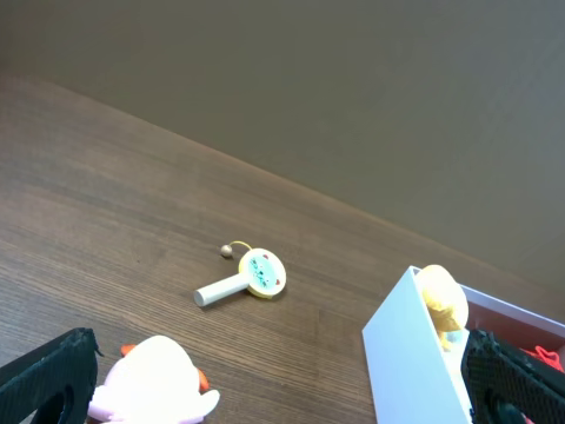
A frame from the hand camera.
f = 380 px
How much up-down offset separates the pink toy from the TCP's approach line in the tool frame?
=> Around 10.7 cm down, I think.
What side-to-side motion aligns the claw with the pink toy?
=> It's 7.2 cm left.
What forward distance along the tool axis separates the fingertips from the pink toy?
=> Approx. 7.2 cm.
